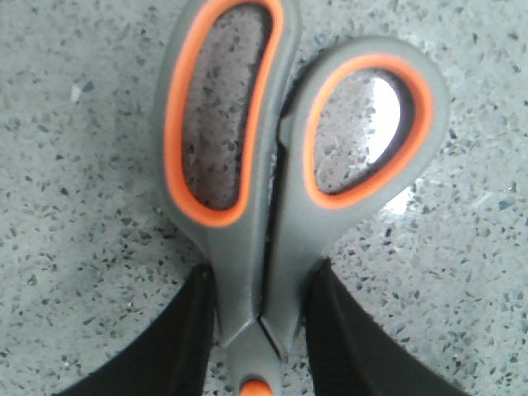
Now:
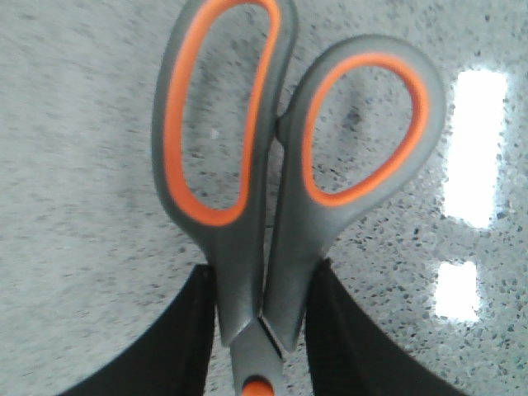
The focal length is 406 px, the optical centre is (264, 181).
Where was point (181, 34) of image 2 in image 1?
moved
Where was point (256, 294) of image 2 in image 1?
moved
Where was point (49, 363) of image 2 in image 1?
out of view
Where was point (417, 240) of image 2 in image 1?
[391, 245]
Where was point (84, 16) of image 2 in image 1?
out of view
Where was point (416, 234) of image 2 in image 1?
[388, 237]
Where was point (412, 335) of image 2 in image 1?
hidden
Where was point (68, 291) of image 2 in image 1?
out of view
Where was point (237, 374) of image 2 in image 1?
moved
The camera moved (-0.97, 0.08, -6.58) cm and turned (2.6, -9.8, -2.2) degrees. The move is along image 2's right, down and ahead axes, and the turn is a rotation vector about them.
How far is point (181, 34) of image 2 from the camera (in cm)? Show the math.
In image 1: it moved, so can't triangulate
Depth by eye ≈ 10.7 cm
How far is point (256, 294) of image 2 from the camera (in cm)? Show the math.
In image 1: it moved, so can't triangulate
Depth by eye ≈ 12.1 cm
